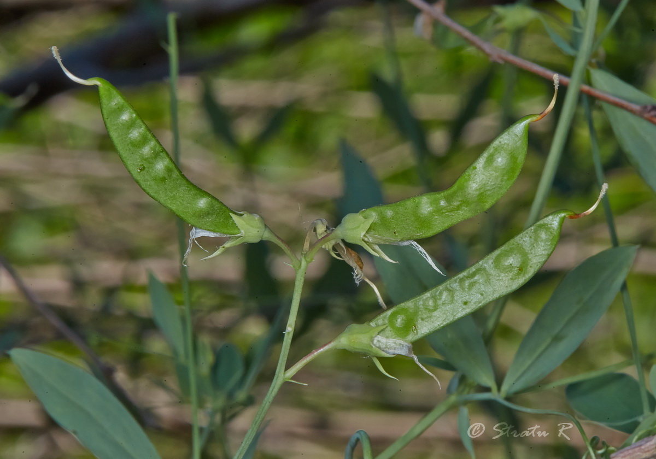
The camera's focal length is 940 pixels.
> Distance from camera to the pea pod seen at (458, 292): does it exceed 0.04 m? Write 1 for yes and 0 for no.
1
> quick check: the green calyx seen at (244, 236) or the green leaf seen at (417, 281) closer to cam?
the green calyx
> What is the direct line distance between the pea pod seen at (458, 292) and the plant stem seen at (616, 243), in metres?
0.039 m
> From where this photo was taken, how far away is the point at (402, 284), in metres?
0.128 m
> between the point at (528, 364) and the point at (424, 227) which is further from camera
the point at (528, 364)
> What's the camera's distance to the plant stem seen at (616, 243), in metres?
0.135 m
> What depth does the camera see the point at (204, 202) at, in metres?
0.107 m
